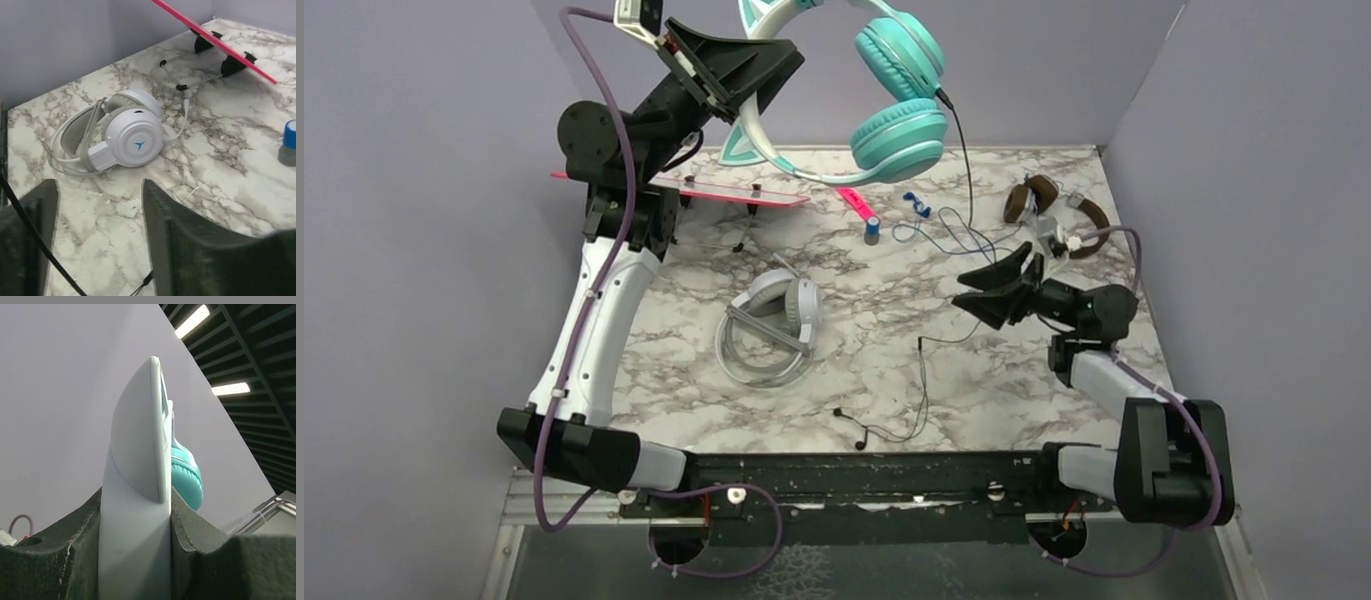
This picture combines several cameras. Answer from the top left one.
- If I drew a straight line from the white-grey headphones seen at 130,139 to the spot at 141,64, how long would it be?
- 0.403 meters
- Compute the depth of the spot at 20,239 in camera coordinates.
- 0.084 meters
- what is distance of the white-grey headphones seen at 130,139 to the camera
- 0.418 meters
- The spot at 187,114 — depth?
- 0.549 meters
